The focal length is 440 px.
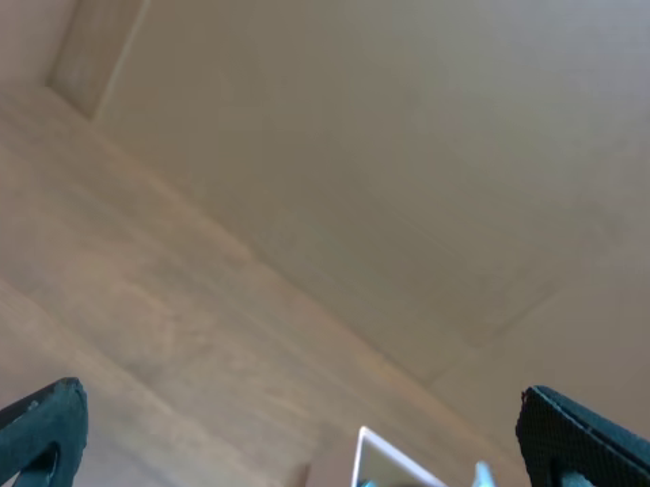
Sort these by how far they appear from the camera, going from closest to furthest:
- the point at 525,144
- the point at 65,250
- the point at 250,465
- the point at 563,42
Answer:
the point at 250,465
the point at 65,250
the point at 563,42
the point at 525,144

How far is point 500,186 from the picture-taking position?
69.8 cm

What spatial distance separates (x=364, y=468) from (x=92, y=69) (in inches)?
29.91

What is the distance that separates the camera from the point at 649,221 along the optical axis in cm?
68.0

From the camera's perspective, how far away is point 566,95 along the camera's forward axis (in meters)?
0.631

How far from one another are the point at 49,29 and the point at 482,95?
0.692m

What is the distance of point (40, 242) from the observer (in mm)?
538

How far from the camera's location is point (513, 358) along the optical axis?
0.820 meters

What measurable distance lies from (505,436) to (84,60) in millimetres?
1059

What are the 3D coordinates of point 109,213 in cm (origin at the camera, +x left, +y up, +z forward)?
(32.6, 4.5, 65.1)

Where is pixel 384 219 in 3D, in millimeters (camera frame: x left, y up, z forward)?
(-100, 41, 753)

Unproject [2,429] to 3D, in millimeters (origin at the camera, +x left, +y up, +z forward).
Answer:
(51, -30, 67)

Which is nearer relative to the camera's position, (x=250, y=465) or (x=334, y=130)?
(x=250, y=465)

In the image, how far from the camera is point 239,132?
735mm

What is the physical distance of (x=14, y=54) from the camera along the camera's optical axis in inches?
26.52

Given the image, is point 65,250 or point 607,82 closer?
point 65,250

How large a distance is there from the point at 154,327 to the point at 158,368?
0.059 meters

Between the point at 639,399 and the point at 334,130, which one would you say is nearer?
the point at 334,130

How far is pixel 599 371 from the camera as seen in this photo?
797 mm

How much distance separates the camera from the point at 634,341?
2.499 ft

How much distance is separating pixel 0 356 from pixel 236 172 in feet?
1.481

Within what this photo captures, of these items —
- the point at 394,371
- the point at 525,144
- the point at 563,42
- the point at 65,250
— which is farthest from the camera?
the point at 394,371

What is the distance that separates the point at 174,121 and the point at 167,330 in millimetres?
373
